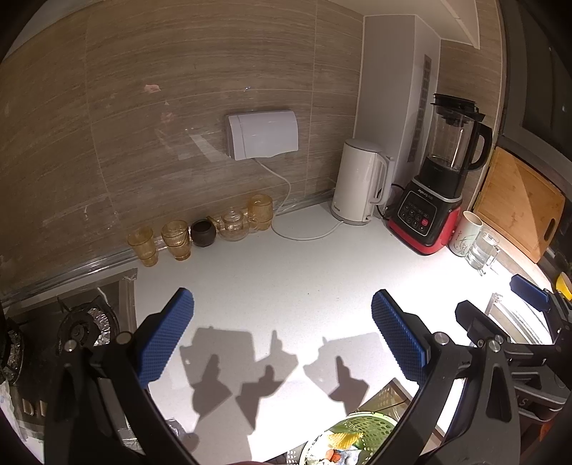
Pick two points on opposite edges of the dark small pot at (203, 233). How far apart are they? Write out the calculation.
Physical span ≈ 7.5 cm
Edges: (199, 220), (207, 246)
Apparent span = √((207 − 199)² + (246 − 220)²) = 27 px
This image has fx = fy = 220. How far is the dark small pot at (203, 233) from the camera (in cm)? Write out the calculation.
Distance from the camera = focal length × physical span ÷ apparent span = 220 × 7.5 ÷ 27 = 61.1 cm
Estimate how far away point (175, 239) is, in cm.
49.8
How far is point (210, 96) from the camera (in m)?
0.42
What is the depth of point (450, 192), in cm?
48.6
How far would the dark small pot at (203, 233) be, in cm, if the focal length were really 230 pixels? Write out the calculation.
Distance from the camera = focal length × physical span ÷ apparent span = 230 × 7.5 ÷ 27 = 63.9 cm
